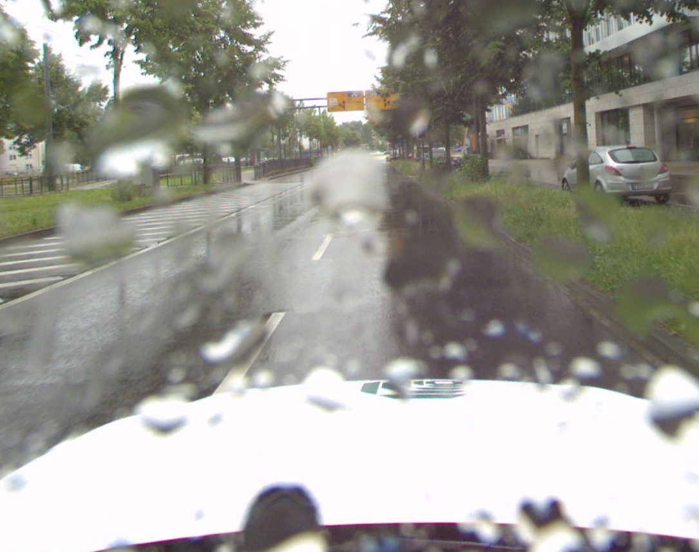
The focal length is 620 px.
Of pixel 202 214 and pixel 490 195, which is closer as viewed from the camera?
pixel 490 195

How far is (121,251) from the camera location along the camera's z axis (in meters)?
11.0

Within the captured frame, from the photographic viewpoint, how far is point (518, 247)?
9.38 metres

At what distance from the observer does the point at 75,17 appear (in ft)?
59.8

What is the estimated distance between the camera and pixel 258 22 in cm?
2881

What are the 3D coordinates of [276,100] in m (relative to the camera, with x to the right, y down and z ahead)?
(-5.91, -14.00, 49.58)

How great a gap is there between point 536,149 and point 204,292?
60.1 m

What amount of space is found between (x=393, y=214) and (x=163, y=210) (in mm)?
37601

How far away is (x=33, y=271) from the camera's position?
9402mm

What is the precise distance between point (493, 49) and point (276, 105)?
34.7 metres

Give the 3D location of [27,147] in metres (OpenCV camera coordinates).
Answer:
(-30.53, -12.25, 61.16)

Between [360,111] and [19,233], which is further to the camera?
[360,111]

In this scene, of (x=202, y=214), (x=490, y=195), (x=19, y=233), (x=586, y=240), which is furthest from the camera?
(x=202, y=214)

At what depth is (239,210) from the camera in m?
18.7

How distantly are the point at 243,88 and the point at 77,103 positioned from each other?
128 ft

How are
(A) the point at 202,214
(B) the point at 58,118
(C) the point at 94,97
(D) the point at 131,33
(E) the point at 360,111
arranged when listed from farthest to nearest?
(C) the point at 94,97
(B) the point at 58,118
(E) the point at 360,111
(D) the point at 131,33
(A) the point at 202,214

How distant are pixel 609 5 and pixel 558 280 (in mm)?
5805

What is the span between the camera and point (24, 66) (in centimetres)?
2997

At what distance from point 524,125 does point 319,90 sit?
83.4ft

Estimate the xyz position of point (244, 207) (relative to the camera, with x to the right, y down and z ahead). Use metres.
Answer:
(-3.22, -2.14, 19.78)

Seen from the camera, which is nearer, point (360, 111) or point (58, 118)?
point (360, 111)

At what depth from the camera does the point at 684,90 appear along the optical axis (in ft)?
100

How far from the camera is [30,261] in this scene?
10.4 m
